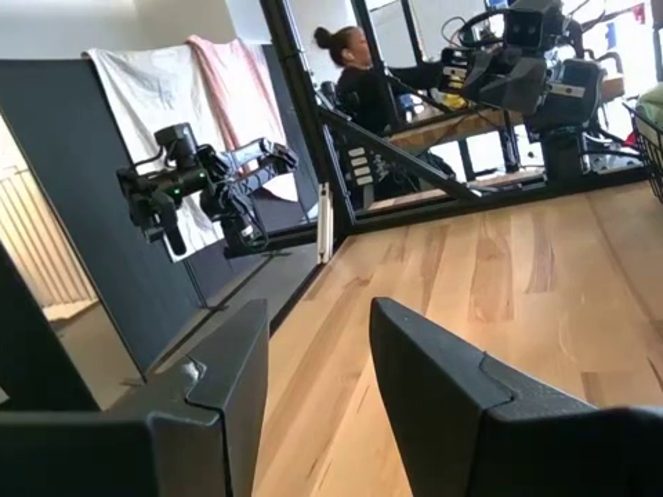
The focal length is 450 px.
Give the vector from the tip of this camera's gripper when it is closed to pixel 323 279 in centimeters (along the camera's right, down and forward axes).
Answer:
(-1.3, 3.0, 58.2)

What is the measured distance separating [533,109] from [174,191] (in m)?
0.631

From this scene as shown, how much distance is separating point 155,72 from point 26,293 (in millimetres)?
1906

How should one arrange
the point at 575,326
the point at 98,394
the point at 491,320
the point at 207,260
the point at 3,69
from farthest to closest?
the point at 207,260 > the point at 98,394 > the point at 3,69 > the point at 491,320 > the point at 575,326

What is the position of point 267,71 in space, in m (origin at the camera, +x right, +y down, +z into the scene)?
(-0.516, -1.412, 3.518)

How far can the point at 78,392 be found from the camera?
177.9cm

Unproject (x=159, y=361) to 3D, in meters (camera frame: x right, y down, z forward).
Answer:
(-1.083, 0.709, 2.726)

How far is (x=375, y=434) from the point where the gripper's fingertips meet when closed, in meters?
0.287

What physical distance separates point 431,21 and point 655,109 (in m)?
2.345

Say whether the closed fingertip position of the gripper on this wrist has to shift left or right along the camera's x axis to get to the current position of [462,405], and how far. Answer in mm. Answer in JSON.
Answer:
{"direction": "right", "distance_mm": 19}

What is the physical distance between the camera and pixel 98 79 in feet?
8.418

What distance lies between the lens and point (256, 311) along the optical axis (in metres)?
0.096

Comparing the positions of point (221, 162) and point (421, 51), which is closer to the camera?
point (221, 162)

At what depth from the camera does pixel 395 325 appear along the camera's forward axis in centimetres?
9.2

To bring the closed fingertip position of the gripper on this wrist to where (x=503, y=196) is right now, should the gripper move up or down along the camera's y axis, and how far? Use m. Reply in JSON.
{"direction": "up", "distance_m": 0.100}

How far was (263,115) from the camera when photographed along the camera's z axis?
3.536m

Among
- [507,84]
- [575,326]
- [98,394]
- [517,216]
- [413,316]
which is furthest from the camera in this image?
[98,394]

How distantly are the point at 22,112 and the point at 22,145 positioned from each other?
0.563 feet

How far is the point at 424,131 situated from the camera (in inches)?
74.75

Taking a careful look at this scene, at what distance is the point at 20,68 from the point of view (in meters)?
2.083

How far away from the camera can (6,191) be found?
2345 millimetres

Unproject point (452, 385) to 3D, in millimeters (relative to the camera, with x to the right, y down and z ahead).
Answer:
(18, 21, 69)

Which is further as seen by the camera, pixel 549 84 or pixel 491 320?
pixel 549 84

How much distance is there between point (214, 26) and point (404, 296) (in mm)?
3479

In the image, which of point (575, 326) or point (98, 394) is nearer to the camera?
point (575, 326)

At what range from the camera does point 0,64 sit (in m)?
1.995

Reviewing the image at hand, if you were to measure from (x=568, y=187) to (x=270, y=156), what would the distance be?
63.7 cm
